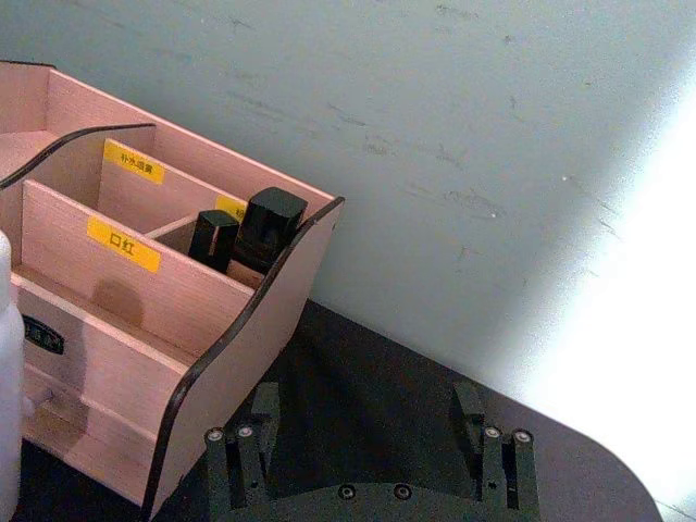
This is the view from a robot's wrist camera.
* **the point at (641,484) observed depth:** 14.5 inches
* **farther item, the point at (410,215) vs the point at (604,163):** The point at (410,215)
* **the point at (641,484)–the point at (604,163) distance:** 10.9 inches
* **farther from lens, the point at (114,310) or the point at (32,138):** The point at (32,138)
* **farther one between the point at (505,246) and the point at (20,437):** The point at (505,246)
